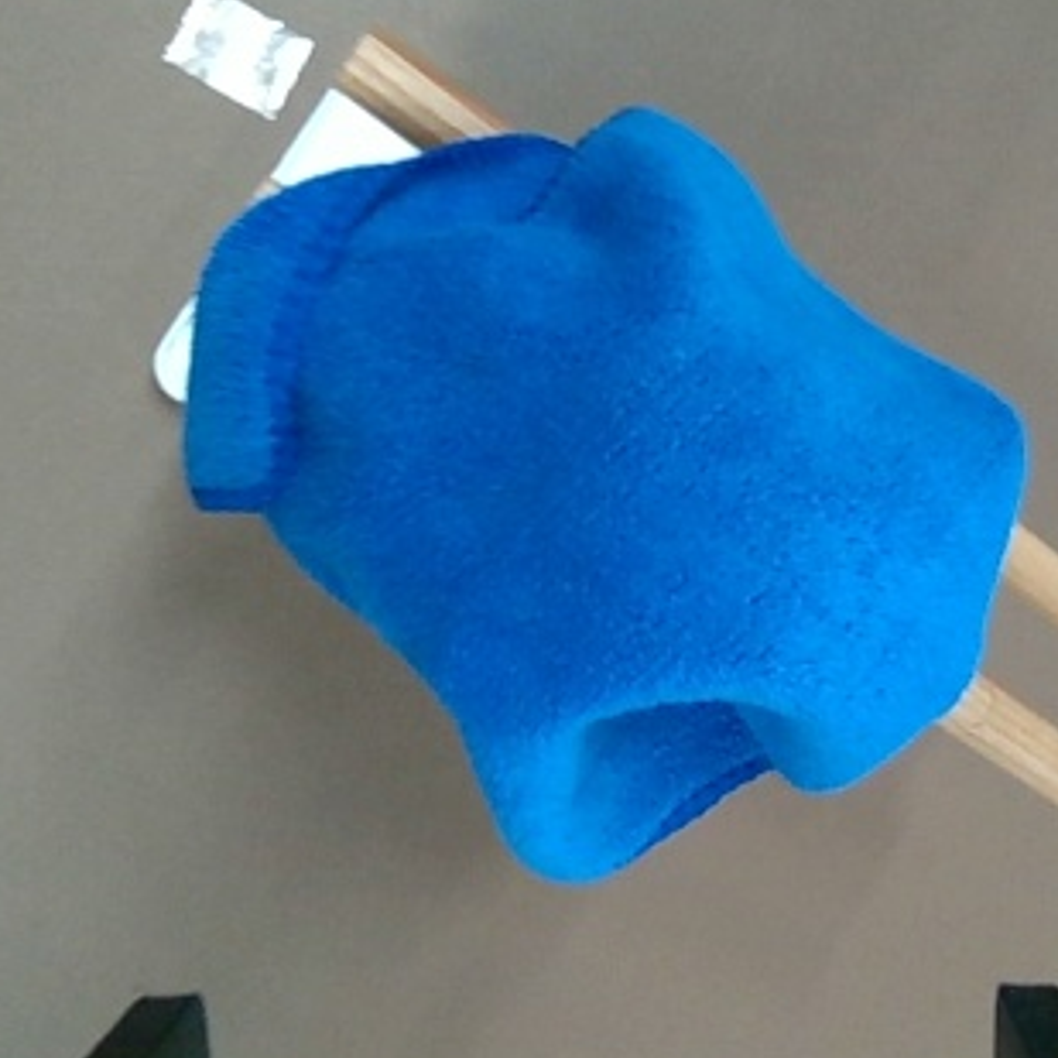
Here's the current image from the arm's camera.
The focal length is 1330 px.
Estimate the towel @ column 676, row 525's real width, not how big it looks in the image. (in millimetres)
Around 137 millimetres across.
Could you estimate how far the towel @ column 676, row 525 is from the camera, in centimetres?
Close to 20.8 centimetres.
